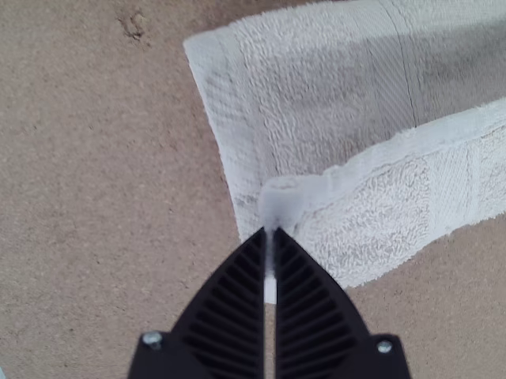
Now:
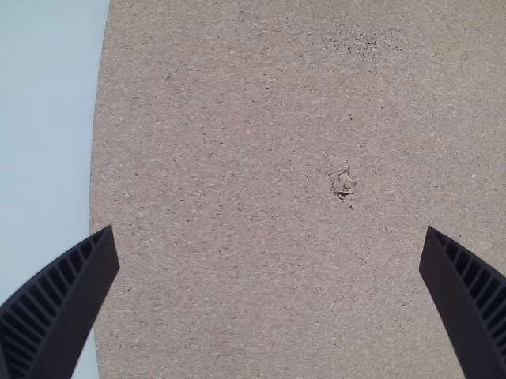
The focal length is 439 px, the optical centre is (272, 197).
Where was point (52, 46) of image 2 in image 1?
out of view
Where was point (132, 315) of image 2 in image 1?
out of view
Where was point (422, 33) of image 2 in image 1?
out of view
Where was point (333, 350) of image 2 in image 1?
[169, 217]
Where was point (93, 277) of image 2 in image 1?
on the gripper
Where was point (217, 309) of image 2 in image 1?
[43, 188]
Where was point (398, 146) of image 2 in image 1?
out of view
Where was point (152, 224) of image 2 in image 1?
out of view
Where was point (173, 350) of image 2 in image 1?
[17, 245]
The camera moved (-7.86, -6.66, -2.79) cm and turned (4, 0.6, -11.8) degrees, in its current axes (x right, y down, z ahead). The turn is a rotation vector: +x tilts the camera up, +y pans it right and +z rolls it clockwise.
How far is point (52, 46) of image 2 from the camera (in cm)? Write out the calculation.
Match in image 1: out of view, so can't triangulate
Depth ≈ 18.7 cm
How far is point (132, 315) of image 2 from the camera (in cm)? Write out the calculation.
Match in image 1: out of view, so can't triangulate
Depth ≈ 19.7 cm
